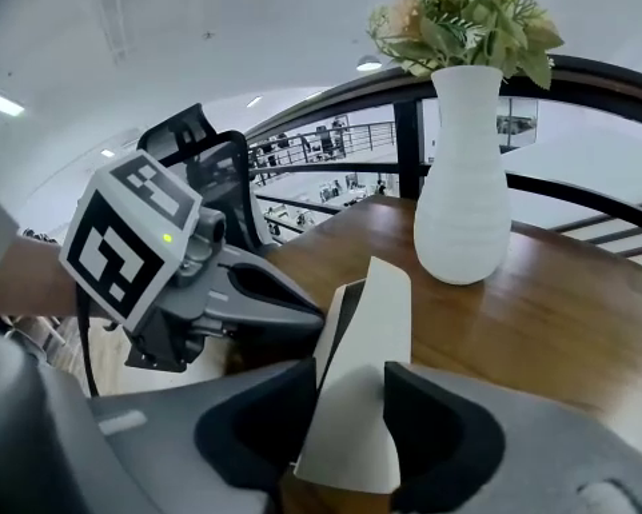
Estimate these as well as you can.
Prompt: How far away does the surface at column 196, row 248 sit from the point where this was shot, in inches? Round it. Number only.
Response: 5

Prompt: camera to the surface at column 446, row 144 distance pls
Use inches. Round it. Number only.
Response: 6

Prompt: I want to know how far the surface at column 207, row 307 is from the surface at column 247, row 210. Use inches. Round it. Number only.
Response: 27

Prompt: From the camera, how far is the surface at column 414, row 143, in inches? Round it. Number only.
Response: 16

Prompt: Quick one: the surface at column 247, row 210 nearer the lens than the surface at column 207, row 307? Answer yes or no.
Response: No.

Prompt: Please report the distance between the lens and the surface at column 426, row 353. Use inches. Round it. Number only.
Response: 6

